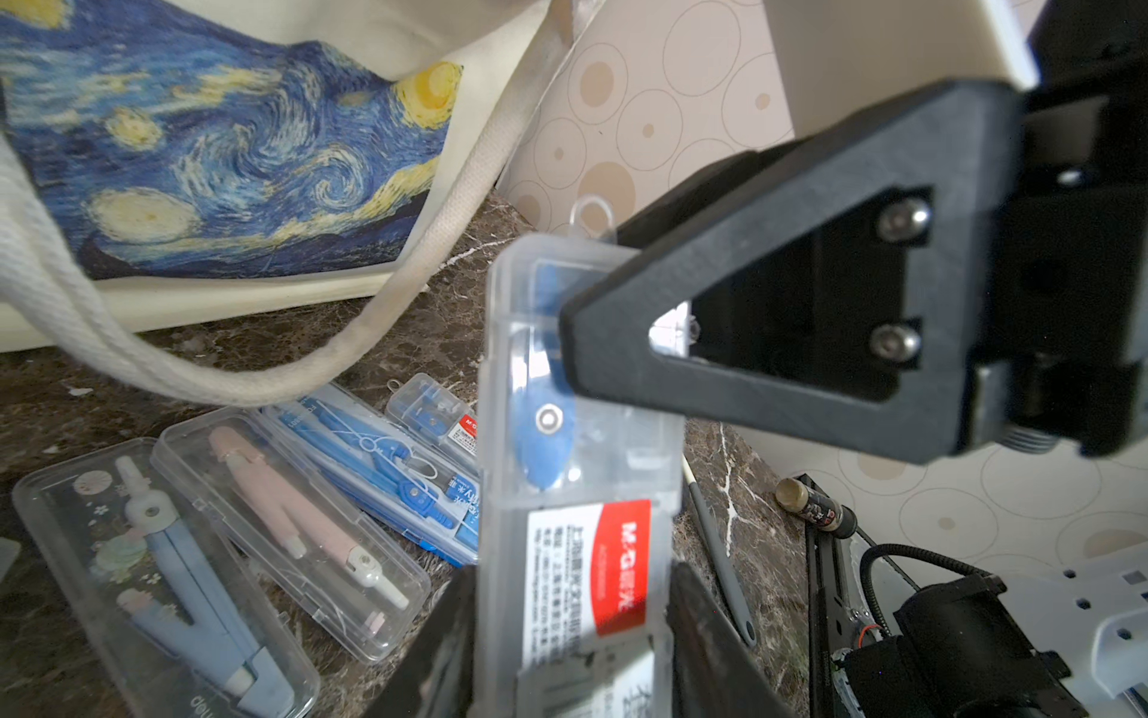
The frosted plastic compass case seen at (249, 480) length? I need it in inches. Roughly is fine. Use a full sentence.
In real life, the frosted plastic compass case seen at (249, 480) is about 6 inches long.
Find the depth of the frosted plastic compass case seen at (249, 480). I need it in inches. Roughly is fine. Use a full sentence.
The z-distance from the camera to the frosted plastic compass case seen at (249, 480) is 8 inches.
